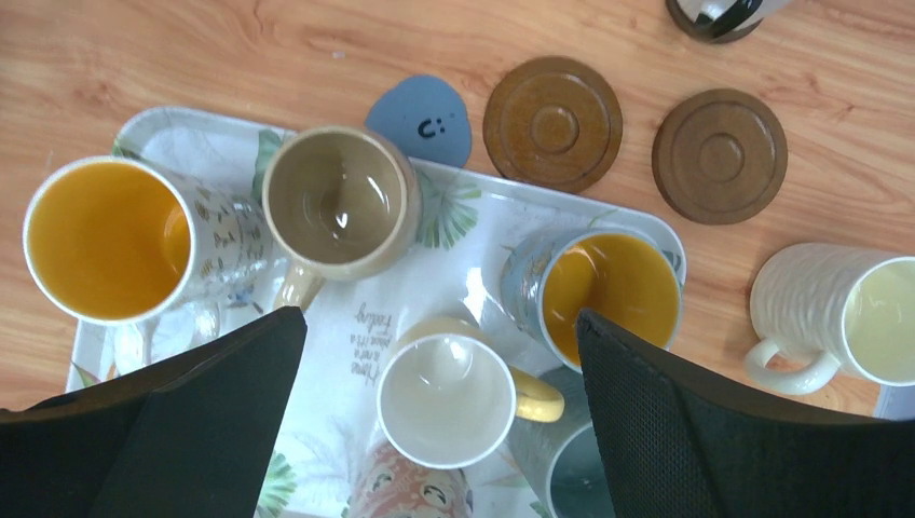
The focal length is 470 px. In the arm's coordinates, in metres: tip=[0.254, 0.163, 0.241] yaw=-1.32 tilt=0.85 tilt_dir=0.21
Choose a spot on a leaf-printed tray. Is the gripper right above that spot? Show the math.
Leaf-printed tray: pixel (485, 210)
Going straight down, the gripper lands at: (432, 277)
Offset right in the picture ≈ 0.041 m
Offset up in the picture ≈ 0.052 m
Picture right, in the arm's axes = (cos(yaw), sin(yaw)) = (cos(-1.32), sin(-1.32)) = (0.248, -0.969)
Picture up, in the arm's axes = (-sin(yaw), cos(yaw)) = (0.969, 0.248)
Move = offset right × picture right + offset up × picture up = 0.041 × (0.248, -0.969) + 0.052 × (0.969, 0.248) = (0.061, -0.027) m
Goal = tip + move = (0.254, 0.163) + (0.061, -0.027) = (0.315, 0.136) m
Distance to move = √(0.061² + (-0.027)²) = 0.067 m
Lined up (within 0.02 m)? 0.067 ≥ 0.02, so no
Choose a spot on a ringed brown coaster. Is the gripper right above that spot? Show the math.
Ringed brown coaster: pixel (554, 116)
Going straight down, the gripper lands at: (432, 277)
Offset right in the picture ≈ 0.096 m
Offset up in the picture ≈ 0.127 m
Picture right, in the arm's axes = (cos(yaw), sin(yaw)) = (cos(-1.32), sin(-1.32)) = (0.248, -0.969)
Picture up, in the arm's axes = (-sin(yaw), cos(yaw)) = (0.969, 0.248)
Move = offset right × picture right + offset up × picture up = 0.096 × (0.248, -0.969) + 0.127 × (0.969, 0.248) = (0.147, -0.062) m
Goal = tip + move = (0.254, 0.163) + (0.147, -0.062) = (0.401, 0.101) m
Distance to move = √(0.147² + (-0.062)²) = 0.160 m
Lined up (within 0.02 m)? 0.160 ≥ 0.02, so no
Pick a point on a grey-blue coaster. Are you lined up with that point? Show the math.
Grey-blue coaster: pixel (418, 116)
Going straight down, the gripper lands at: (432, 277)
Offset right in the picture ≈ -0.011 m
Offset up in the picture ≈ 0.126 m
Picture right, in the arm's axes = (cos(yaw), sin(yaw)) = (cos(-1.32), sin(-1.32)) = (0.248, -0.969)
Picture up, in the arm's axes = (-sin(yaw), cos(yaw)) = (0.969, 0.248)
Move = offset right × picture right + offset up × picture up = -0.011 × (0.248, -0.969) + 0.126 × (0.969, 0.248) = (0.119, 0.042) m
Goal = tip + move = (0.254, 0.163) + (0.119, 0.042) = (0.373, 0.205) m
Distance to move = √(0.119² + 0.042²) = 0.126 m
Lined up (within 0.02 m)? 0.126 ≥ 0.02, so no
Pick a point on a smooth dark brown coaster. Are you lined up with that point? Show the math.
Smooth dark brown coaster: pixel (681, 22)
Going straight down, the gripper lands at: (432, 277)
Offset right in the picture ≈ 0.199 m
Offset up in the picture ≈ 0.204 m
Picture right, in the arm's axes = (cos(yaw), sin(yaw)) = (cos(-1.32), sin(-1.32)) = (0.248, -0.969)
Picture up, in the arm's axes = (-sin(yaw), cos(yaw)) = (0.969, 0.248)
Move = offset right × picture right + offset up × picture up = 0.199 × (0.248, -0.969) + 0.204 × (0.969, 0.248) = (0.247, -0.142) m
Goal = tip + move = (0.254, 0.163) + (0.247, -0.142) = (0.501, 0.021) m
Distance to move = √(0.247² + (-0.142)²) = 0.285 m
Lined up (within 0.02 m)? 0.285 ≥ 0.02, so no
